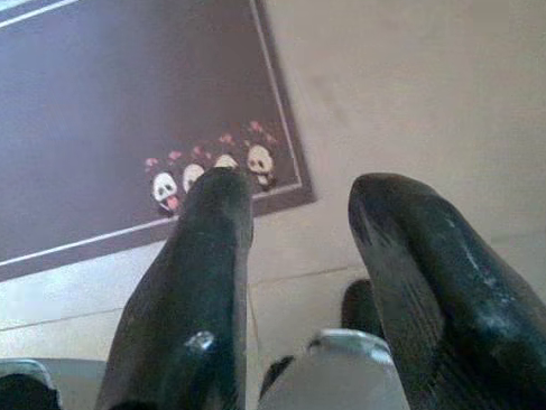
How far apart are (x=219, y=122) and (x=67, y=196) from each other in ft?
0.867

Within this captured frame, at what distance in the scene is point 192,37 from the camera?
26.55 inches

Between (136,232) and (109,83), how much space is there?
239mm

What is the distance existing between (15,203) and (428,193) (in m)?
0.758

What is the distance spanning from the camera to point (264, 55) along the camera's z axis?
65.8 centimetres

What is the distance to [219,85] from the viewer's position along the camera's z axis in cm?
66.4

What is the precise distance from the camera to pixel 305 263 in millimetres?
627

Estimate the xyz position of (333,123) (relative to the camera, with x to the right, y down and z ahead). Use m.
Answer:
(0.085, -0.116, 0.638)

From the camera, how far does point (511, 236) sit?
59.4 cm

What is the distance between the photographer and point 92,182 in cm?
68.1

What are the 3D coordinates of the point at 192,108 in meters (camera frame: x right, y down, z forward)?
(-0.122, -0.146, 0.667)

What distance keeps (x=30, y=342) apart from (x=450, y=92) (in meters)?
0.715

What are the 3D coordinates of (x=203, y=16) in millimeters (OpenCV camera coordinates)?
(-107, -290, 675)

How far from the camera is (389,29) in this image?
0.637 meters

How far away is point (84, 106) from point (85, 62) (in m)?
0.074

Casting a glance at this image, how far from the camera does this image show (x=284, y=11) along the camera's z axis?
0.661 m

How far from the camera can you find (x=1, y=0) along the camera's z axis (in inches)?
28.89

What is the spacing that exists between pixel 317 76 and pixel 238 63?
121 millimetres
